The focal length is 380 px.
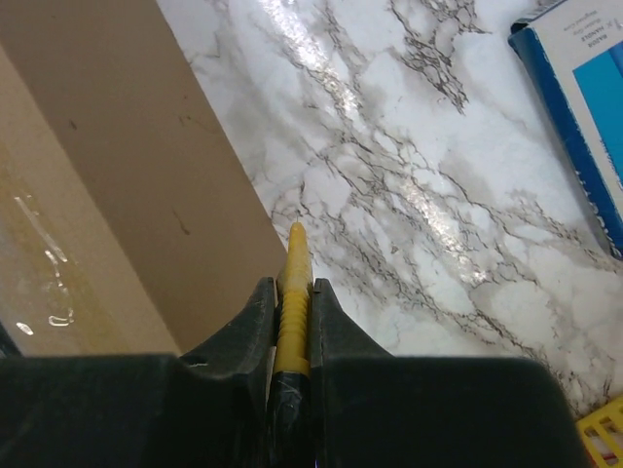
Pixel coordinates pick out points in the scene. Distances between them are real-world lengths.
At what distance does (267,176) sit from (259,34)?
0.356ft

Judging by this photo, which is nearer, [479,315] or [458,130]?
[458,130]

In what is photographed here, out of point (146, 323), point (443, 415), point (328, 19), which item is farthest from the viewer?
point (328, 19)

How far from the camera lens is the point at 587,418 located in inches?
12.61

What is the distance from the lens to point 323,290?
0.13 meters

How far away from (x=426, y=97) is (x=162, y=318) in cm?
24.4

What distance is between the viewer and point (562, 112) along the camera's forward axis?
0.846 ft

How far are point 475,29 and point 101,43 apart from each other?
24.6 cm

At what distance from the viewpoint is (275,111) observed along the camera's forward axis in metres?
0.30

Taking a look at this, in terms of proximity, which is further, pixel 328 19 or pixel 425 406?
pixel 328 19

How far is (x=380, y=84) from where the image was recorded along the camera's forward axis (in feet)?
0.95

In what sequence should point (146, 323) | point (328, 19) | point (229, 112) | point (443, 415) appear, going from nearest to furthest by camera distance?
point (443, 415) → point (146, 323) → point (328, 19) → point (229, 112)

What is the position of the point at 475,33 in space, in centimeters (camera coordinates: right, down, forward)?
(11.8, -14.8, 27.6)

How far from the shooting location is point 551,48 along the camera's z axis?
246 mm

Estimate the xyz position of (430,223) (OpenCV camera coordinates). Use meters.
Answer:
(0.095, -0.010, 0.310)

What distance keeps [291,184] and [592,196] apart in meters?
0.22

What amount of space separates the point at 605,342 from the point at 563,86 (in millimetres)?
215

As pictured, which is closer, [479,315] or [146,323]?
[146,323]

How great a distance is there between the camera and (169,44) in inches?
10.86

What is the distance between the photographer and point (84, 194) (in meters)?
0.14

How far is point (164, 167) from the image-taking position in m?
0.19

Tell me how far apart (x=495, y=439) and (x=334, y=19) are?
0.31m

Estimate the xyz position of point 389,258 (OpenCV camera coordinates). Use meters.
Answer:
(0.063, 0.019, 0.320)
